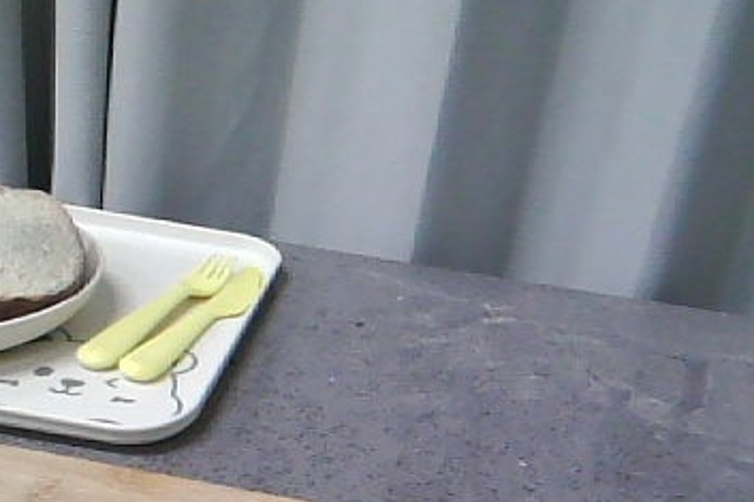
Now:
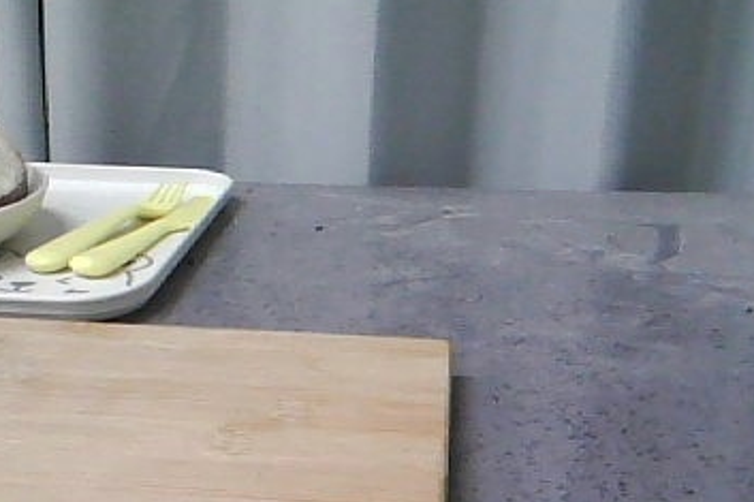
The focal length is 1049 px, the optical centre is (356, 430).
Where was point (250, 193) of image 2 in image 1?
[297, 262]
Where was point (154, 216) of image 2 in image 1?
[204, 296]
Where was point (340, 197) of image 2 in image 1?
[383, 279]
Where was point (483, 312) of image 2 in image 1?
[507, 470]
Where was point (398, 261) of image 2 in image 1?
[432, 383]
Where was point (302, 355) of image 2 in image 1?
out of view
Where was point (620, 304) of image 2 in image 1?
[639, 474]
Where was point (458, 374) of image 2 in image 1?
out of view
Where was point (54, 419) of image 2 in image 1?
out of view
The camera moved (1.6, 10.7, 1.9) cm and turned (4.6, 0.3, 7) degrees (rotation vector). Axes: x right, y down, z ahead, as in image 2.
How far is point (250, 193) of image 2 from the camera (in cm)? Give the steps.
Same point in image 1: (297, 262)
Lens distortion: small
Corrected for the turn = (297, 262) rotated by (-4.6, -0.3, -7) degrees = (277, 356)
Shift in y = 356 - 193 = 163 px
Pixels from centre = 356 - 430 = -74 px
Depth = (focal length · move down - pixels from centre · move ahead) / shift = (1049 · 10.7 - (-74) · 1.9) / 163 = (11224.3 - (-140.6)) / 163 = 11364.9 / 163 = 69.7 cm
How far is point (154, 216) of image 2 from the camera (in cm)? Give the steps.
Same point in image 1: (204, 296)
Lens distortion: small
Corrected for the turn = (204, 296) rotated by (-4.6, -0.3, -7) degrees = (189, 400)
Shift in y = 400 - 216 = 184 px
Pixels from centre = 400 - 430 = -30 px
Depth = (focal length · move down - pixels from centre · move ahead) / shift = (1049 · 10.7 - (-30) · 1.9) / 184 = (11224.3 - (-57)) / 184 = 11281.3 / 184 = 61.3 cm
